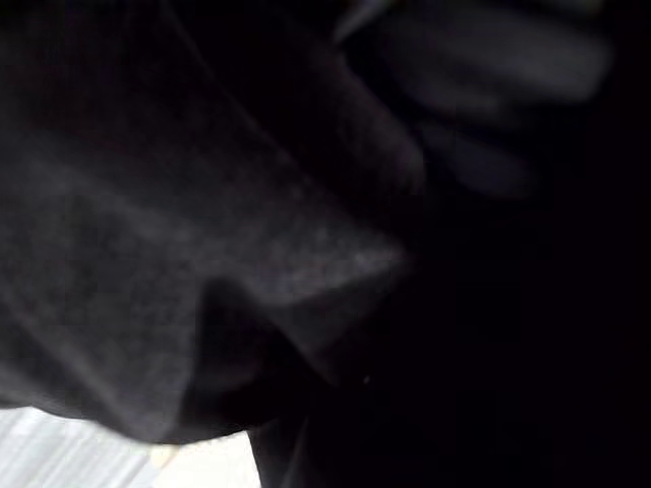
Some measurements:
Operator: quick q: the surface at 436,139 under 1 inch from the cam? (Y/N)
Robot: N
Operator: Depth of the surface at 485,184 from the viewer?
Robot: 6.6 centimeters
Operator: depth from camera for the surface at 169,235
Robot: 4.8 centimeters
